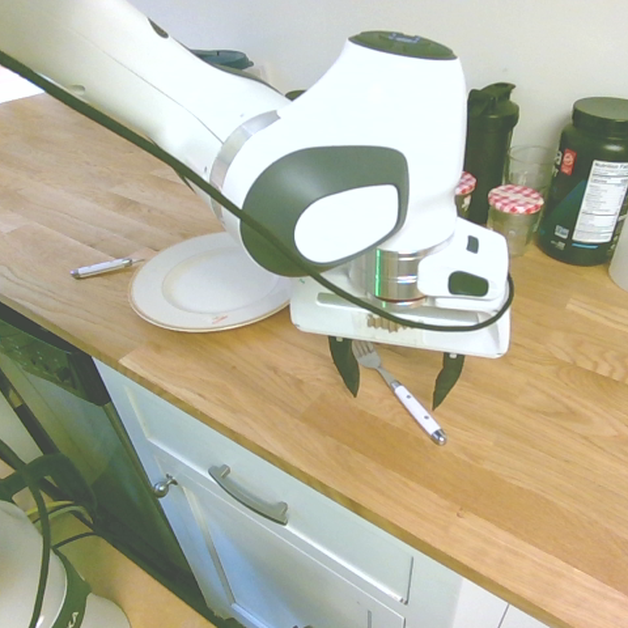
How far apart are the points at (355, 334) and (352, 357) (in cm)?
4.0
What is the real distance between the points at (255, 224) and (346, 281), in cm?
15.5
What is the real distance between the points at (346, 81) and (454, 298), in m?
0.183
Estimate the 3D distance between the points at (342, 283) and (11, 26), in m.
0.267
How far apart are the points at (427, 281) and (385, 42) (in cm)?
16.5
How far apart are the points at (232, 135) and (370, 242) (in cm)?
10.4
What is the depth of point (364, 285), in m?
0.408
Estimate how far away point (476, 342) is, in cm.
44.5
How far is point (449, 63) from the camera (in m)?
0.306
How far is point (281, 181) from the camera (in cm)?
27.7
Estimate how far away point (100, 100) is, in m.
0.308
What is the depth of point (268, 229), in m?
0.288
